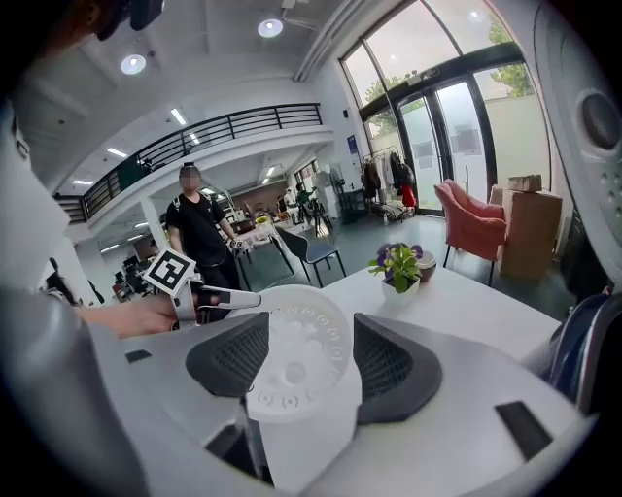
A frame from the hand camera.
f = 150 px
Input: Pick the nearer of pixel column 284, row 211 and pixel column 401, row 241.
Output: pixel column 401, row 241
Input: How far away from the viewer does pixel column 216, row 300 sit (m)? Just the number.
Output: 0.20
Input: what is distance of pixel column 336, row 180 to the camera
Measure in m. Just the number.
Output: 3.53
Input: Out of pixel column 303, row 144 and pixel column 293, row 271, which one is the farther away?
Output: pixel column 303, row 144
Input: How far are pixel column 293, row 271 and pixel column 216, row 300 from each other (m)? Just the number.
Output: 1.88
Input: What's the range from the camera to pixel column 431, row 160 (m)? Just the number.
Output: 2.01
